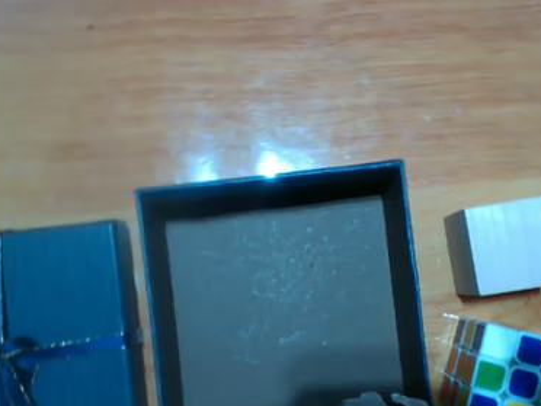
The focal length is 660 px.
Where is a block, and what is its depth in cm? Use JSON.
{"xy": [503, 245], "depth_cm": 37.0}
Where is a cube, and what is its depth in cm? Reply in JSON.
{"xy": [514, 368], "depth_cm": 36.2}
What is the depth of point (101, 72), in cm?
42.9
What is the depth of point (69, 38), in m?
0.430
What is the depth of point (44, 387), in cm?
39.3
